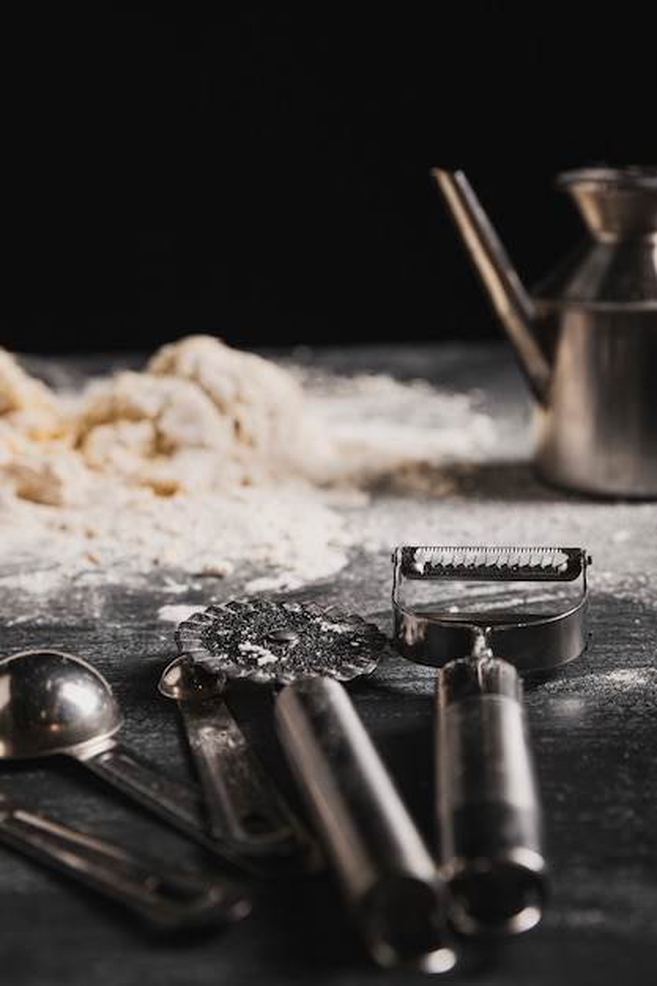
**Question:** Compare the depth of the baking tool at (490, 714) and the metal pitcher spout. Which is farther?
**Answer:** The metal pitcher spout

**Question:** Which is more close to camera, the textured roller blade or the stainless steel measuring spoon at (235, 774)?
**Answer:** The stainless steel measuring spoon

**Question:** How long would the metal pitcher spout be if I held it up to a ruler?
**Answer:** 10.9 centimeters

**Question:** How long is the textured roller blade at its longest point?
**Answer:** 6.5 centimeters

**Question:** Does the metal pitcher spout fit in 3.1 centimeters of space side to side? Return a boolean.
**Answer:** True

